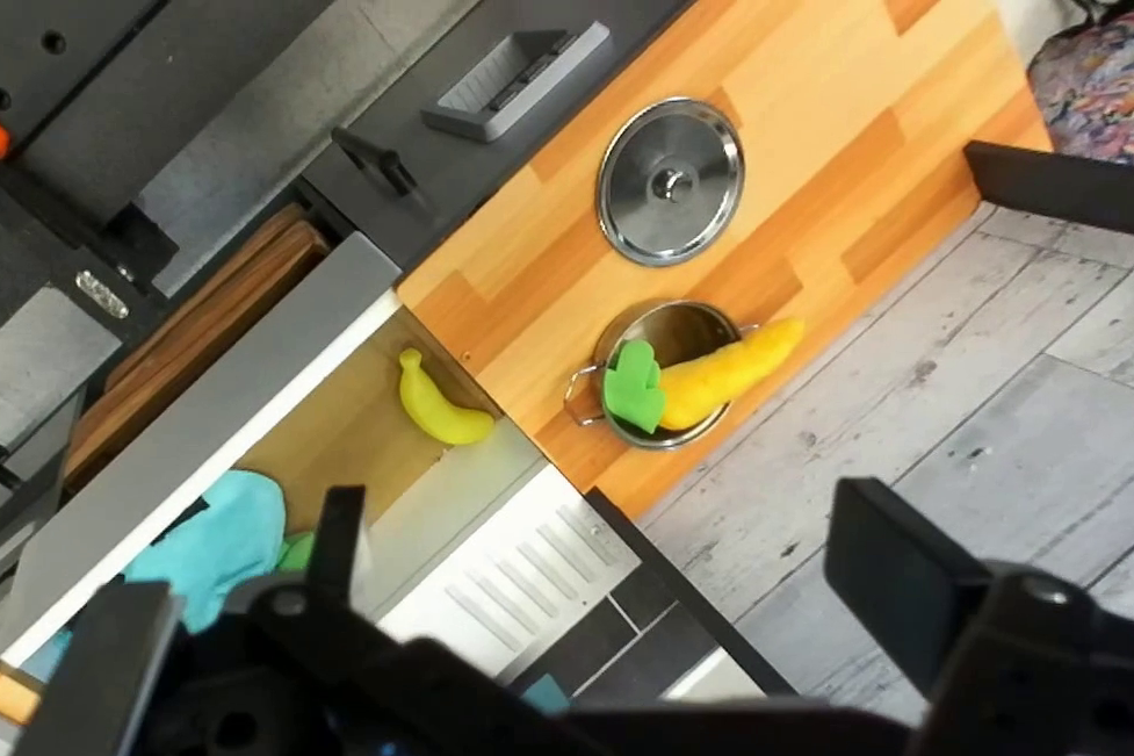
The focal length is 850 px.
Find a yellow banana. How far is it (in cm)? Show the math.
Pixel: (437, 408)
Endpoints: (399, 372), (478, 441)
Span in pixels = sqrt((478 - 399)^2 + (441 - 372)^2) = 105 px
True span ≈ 8.1 cm
Distance from the camera = focal length * true span / span in pixels = 850 * 8.1 / 105 = 65.6 cm
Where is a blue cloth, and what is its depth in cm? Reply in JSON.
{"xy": [228, 527], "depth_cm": 61.5}
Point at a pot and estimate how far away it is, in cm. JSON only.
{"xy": [680, 331], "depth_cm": 57.0}
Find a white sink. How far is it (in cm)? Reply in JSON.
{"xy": [536, 570], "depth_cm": 62.1}
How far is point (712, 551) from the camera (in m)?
0.559
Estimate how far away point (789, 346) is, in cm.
55.7
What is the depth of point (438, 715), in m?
0.085
